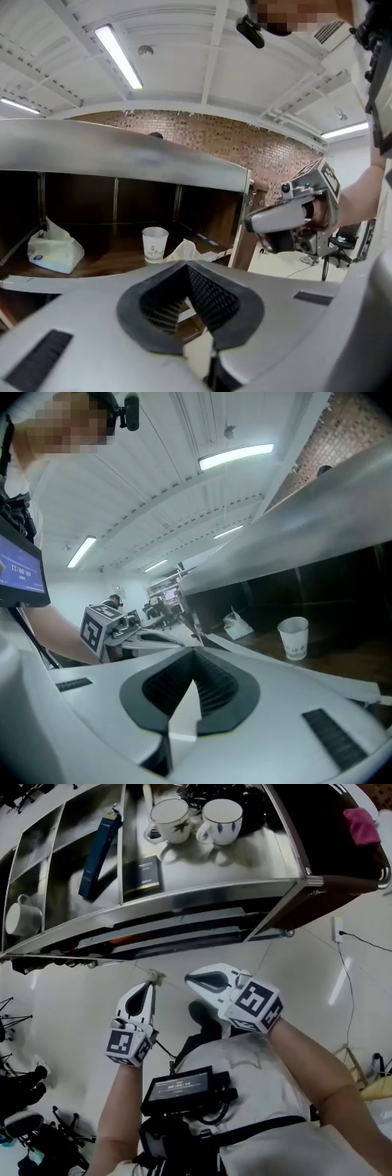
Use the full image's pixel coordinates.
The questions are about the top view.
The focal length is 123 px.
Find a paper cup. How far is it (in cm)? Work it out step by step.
Location: (155, 245)
Edge pixels: (143, 245), (165, 245)
Span in the image = 165 - 143 = 22 px
Real span ~ 5.9 cm
Depth = focal length * real span / span in the image = 123 * 5.9 / 22 = 33.0 cm
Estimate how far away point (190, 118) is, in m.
2.107
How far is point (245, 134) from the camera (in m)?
2.159
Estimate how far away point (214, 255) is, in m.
0.405
